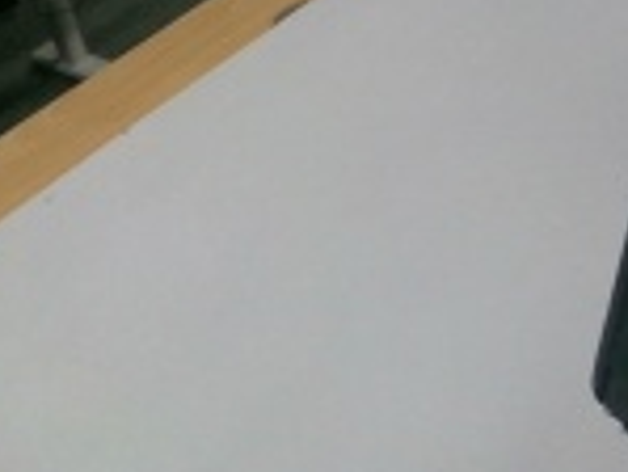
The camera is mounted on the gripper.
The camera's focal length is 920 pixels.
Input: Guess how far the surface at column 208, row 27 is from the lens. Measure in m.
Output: About 0.555 meters.
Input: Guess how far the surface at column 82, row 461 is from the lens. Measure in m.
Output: About 0.285 meters.
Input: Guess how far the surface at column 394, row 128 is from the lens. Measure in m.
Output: About 0.401 meters.
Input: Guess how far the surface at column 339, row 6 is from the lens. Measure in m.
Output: About 0.501 meters.
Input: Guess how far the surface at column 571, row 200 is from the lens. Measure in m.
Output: About 0.347 meters.
